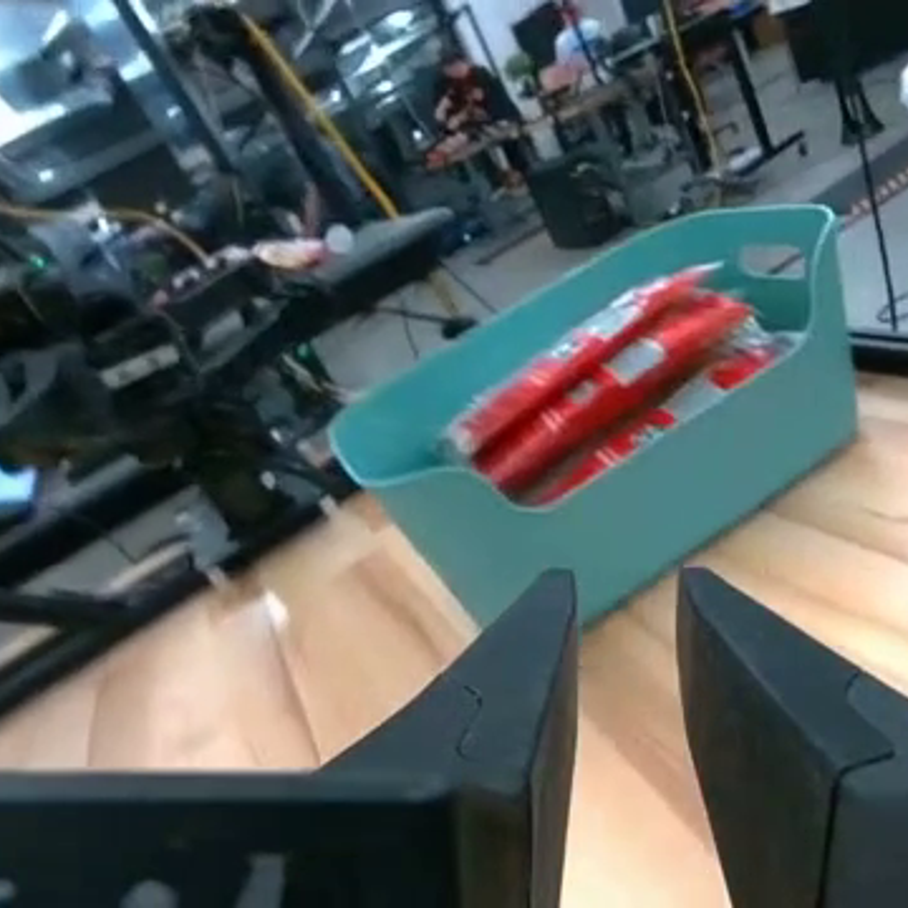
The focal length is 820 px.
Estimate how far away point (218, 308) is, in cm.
72.9
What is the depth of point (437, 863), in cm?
3.5
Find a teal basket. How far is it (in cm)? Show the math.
Position in the image: (621, 530)
Edges: (416, 546), (841, 289)
Size in the image = sqrt((841 - 416)^2 + (546 - 289)^2) = 497 px
Real size: about 24.3 cm
Depth = focal length * real size / size in the image = 820 * 24.3 / 497 = 40.1 cm
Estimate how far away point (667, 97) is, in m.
4.503
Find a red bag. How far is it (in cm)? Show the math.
Position in the image: (616, 326)
Edges: (450, 446), (702, 265)
Size in the image = sqrt((702 - 450)^2 + (446 - 265)^2) = 310 px
Real size: about 17.2 cm
Depth = focal length * real size / size in the image = 820 * 17.2 / 310 = 45.5 cm
